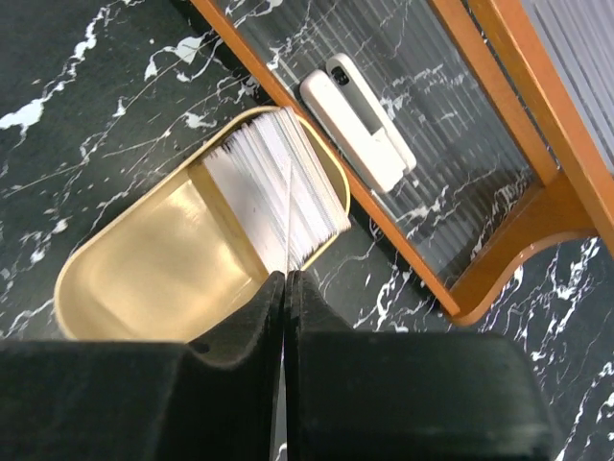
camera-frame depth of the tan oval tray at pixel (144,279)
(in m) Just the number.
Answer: 0.252
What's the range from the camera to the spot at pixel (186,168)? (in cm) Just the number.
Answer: 24.8
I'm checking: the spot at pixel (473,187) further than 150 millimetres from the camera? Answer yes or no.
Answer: Yes.
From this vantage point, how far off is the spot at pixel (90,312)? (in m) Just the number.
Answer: 0.233
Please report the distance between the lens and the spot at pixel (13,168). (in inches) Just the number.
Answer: 8.8
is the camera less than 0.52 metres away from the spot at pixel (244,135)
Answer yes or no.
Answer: Yes.
